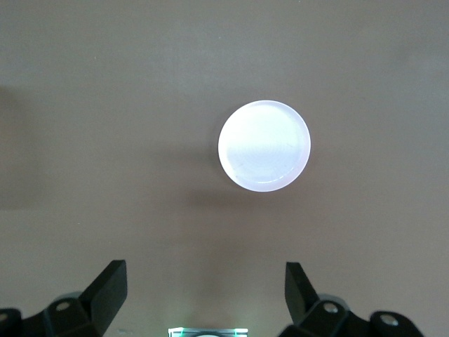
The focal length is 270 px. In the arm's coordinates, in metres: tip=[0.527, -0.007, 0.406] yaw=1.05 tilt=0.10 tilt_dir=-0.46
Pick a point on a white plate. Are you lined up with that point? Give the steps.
White plate: pixel (264, 142)
Where the gripper would land: (217, 156)
Gap right in the picture ≈ 0.095 m
Gap up in the picture ≈ 0.029 m
Picture right, in the arm's axes = (cos(yaw), sin(yaw)) = (cos(1.05), sin(1.05)) = (0.498, 0.867)
Picture up, in the arm's axes = (-sin(yaw), cos(yaw)) = (-0.867, 0.498)
Move = gap right × picture right + gap up × picture up = 0.095 × (0.498, 0.867) + 0.029 × (-0.867, 0.498) = (0.022, 0.097) m
Goal = tip + move = (0.527, -0.007) + (0.022, 0.097) = (0.549, 0.090) m
Length of the move = √(0.022² + 0.097²) = 0.099 m
Lined up (within 0.02 m)? 0.099 ≥ 0.02, so no
